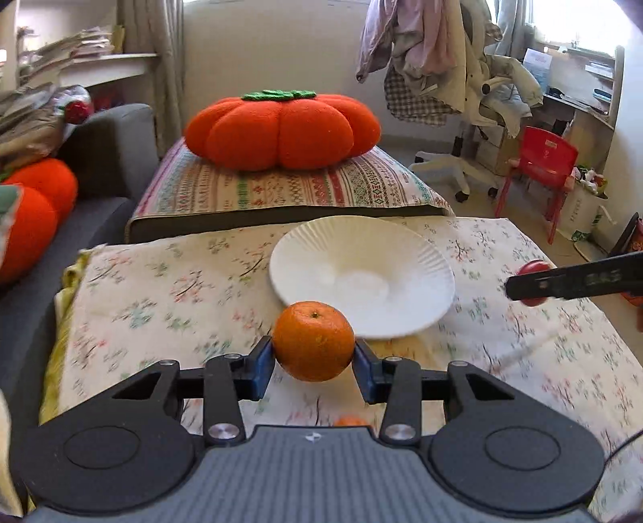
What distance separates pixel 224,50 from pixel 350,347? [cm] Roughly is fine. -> 203 centimetres
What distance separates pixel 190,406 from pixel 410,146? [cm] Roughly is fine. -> 219 centimetres
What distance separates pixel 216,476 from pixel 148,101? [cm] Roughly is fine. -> 206 centimetres
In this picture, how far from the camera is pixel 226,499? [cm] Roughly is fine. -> 4 centimetres
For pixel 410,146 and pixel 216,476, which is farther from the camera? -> Pixel 410,146
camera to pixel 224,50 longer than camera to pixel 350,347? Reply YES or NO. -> YES
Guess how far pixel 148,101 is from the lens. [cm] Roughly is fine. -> 145 centimetres
